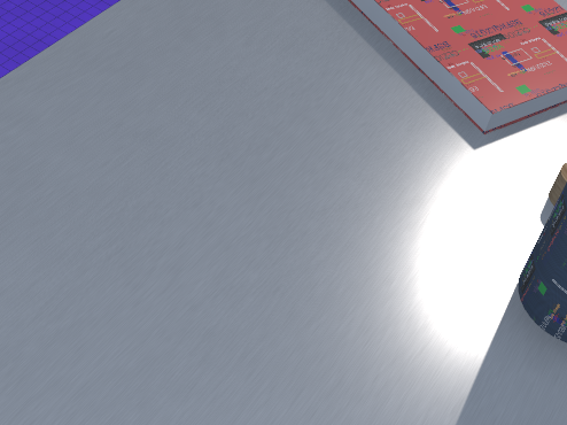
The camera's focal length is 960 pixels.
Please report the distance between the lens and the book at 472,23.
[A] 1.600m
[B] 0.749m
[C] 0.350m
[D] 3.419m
B

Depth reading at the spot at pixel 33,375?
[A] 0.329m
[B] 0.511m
B

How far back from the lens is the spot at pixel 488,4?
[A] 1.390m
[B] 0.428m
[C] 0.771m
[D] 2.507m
C

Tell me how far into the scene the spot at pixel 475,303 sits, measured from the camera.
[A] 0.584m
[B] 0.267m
A

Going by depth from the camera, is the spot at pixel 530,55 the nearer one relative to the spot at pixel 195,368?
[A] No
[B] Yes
A

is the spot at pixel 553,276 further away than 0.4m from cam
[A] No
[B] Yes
B

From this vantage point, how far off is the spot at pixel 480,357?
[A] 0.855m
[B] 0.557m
B

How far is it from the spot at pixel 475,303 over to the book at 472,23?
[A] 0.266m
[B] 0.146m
A

